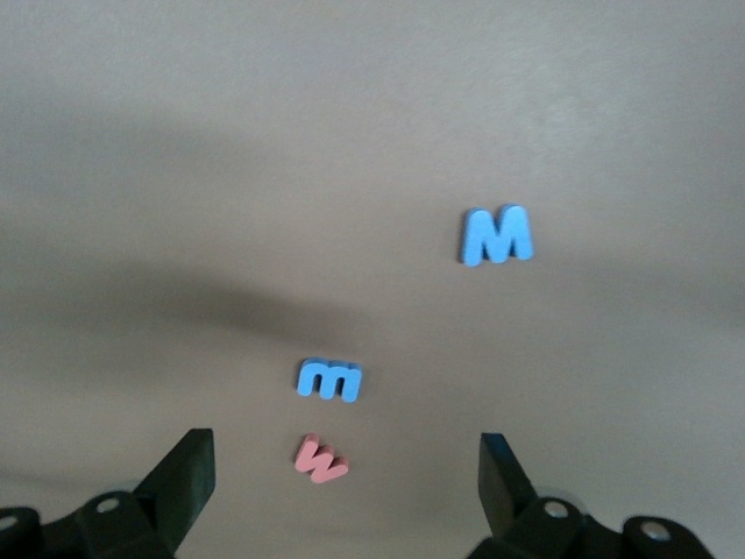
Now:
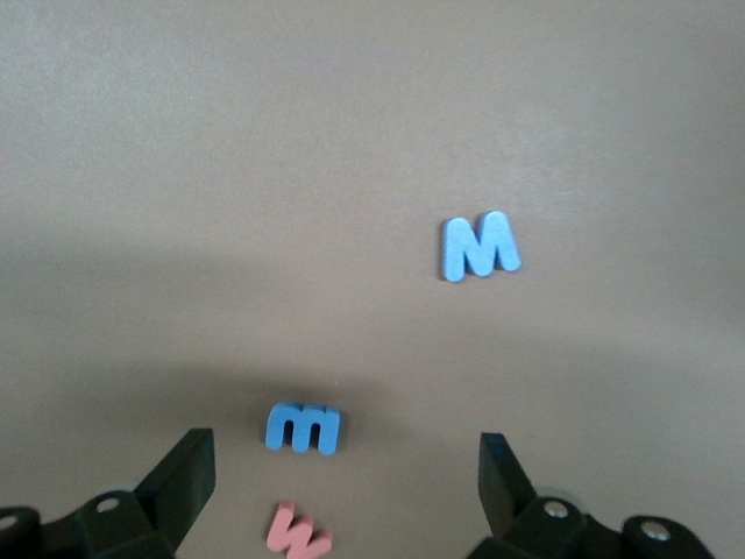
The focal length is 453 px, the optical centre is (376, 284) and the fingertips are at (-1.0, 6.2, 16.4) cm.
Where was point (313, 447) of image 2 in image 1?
[338, 396]
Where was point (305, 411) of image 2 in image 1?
[333, 368]
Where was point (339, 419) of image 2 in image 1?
[361, 375]
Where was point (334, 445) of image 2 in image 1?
[356, 395]
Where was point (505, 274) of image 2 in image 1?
[519, 262]
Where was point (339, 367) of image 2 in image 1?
[363, 331]
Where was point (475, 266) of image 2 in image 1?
[492, 254]
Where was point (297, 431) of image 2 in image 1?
[325, 382]
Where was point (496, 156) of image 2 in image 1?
[520, 153]
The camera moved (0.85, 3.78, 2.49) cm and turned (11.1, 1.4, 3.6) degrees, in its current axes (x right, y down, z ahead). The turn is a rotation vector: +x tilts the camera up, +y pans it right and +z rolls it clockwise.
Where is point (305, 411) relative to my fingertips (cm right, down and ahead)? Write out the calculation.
Same point in image 1: (333, 368)
Lens distortion: small
With the camera's turn undone = (333, 368) rotated by (-11.1, -1.4, -3.6) degrees = (328, 467)
Parallax in y = 467 - 411 = 56 px
Pixels from centre = 467 - 284 = 183 px
Depth = (focal length * move down - pixels from centre * move ahead) / parallax = (453 * 3.78 - 183 * 2.49) / 56 = (1712.34 - 455.67) / 56 = 1256.67 / 56 = 22.4 cm
Right of the camera = (x - centre x) * depth / focal length = (305 - 376) * 22.4 / 453 = -3.5 cm
Down from the camera = (y - centre y) * depth / focal length = (411 - 284) * 22.4 / 453 = 6.3 cm
Offset = (right, down, depth) - fingertips = (-3.5, 6.3, 22.4) - (-1.0, 6.2, 16.4) = (-2.5, 0.1, 6.0) cm
Between the fingers? no
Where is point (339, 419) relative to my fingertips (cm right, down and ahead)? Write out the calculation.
Same point in image 1: (361, 375)
Lens distortion: small
With the camera's turn undone = (361, 375) rotated by (-11.1, -1.4, -3.6) degrees = (358, 473)
Parallax in y = 473 - 419 = 54 px
Pixels from centre = 473 - 284 = 189 px
Depth = (focal length * move down - pixels from centre * move ahead) / parallax = (453 * 3.78 - 189 * 2.49) / 54 = (1712.34 - 470.61) / 54 = 1241.73 / 54 = 23.0 cm
Right of the camera = (x - centre x) * depth / focal length = (339 - 376) * 23.0 / 453 = -1.9 cm
Down from the camera = (y - centre y) * depth / focal length = (419 - 284) * 23.0 / 453 = 6.9 cm
Offset = (right, down, depth) - fingertips = (-1.9, 6.9, 23.0) - (-1.0, 6.2, 16.4) = (-0.9, 0.7, 6.6) cm
Between the fingers? no
